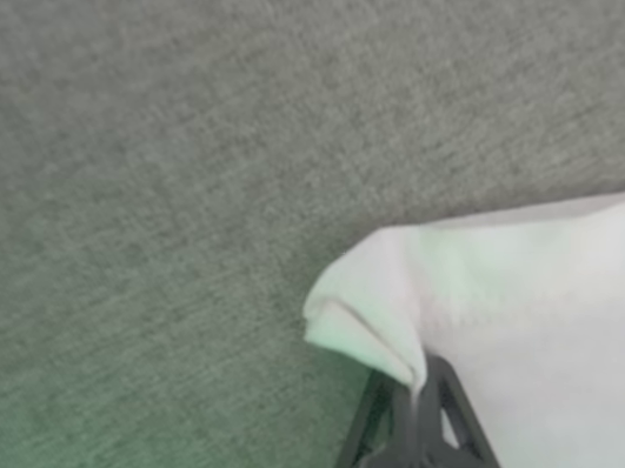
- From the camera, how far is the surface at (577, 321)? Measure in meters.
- around 0.108 m
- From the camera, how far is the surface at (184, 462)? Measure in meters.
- around 0.110 m
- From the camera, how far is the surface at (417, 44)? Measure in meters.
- around 0.122 m
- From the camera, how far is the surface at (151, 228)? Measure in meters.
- around 0.113 m
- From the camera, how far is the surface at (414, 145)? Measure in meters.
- around 0.120 m
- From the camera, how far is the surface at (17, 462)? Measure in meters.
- around 0.108 m
